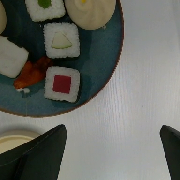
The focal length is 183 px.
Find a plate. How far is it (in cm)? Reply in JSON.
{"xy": [99, 48], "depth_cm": 23.9}
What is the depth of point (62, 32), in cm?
21.2
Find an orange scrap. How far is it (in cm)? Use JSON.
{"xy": [32, 72], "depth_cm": 21.5}
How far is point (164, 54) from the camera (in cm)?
27.9
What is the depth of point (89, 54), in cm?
24.3
